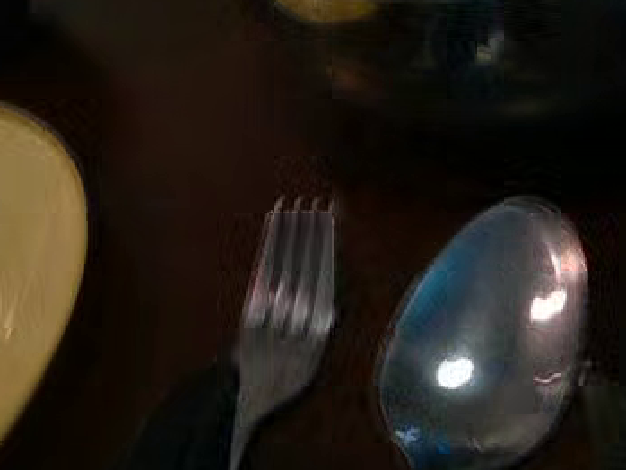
(1) What's the spatial distance between the spot at (85, 390) and the spot at (332, 253)? In cm, please. Use a full sentence.
Solution: The Euclidean distance from the spot at (85, 390) to the spot at (332, 253) measures 7.2 centimetres.
(2) Compare the depth of the spot at (4, 411) and the spot at (573, 426); which is closer to the camera? Use a full sentence.
Solution: Between the spot at (573, 426) and the spot at (4, 411), the nearer to the camera turns out to be the spot at (573, 426).
(3) Work out how far the spot at (85, 390) is from the camera's viewpoint. In cm, please. Use a full sentence.
Solution: The photo places the spot at (85, 390) at a depth of 18.5 centimetres.
(4) Depth estimate for the spot at (282, 350), please. In cm, please. Use a full sentence.
Solution: Looking through the camera, the spot at (282, 350) is about 17.6 centimetres away.
(5) In this image, which is closer: the spot at (332, 253) or the spot at (122, 65)? Use a full sentence.
Solution: Looking at the spot at (332, 253) and the spot at (122, 65), the camera sits closer to the spot at (332, 253).
(6) If I'm looking through this camera, how far away is the spot at (454, 207)? In cm, please. Use a full sentence.
Solution: The spot at (454, 207) appears at a camera distance of 19.8 centimetres.
